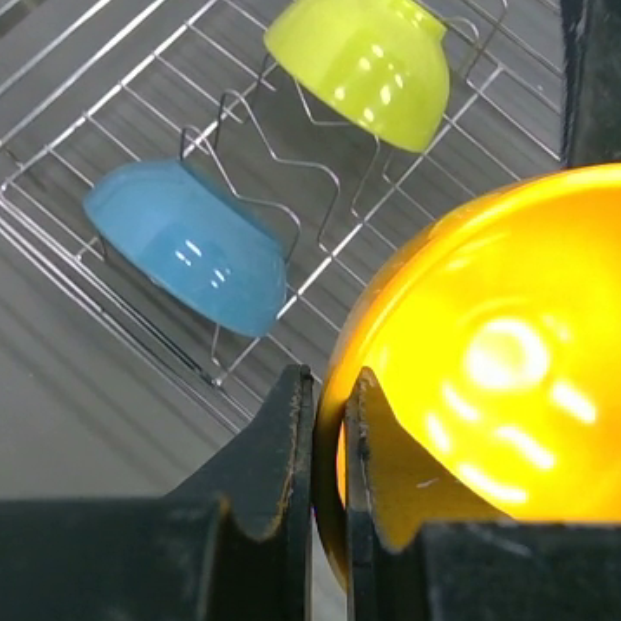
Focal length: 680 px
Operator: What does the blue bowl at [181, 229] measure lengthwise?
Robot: close to 10.5 centimeters
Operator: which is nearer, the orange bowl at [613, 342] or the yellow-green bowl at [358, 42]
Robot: Looks like the orange bowl.
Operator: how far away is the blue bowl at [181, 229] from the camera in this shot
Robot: Looks like 31.0 centimeters.
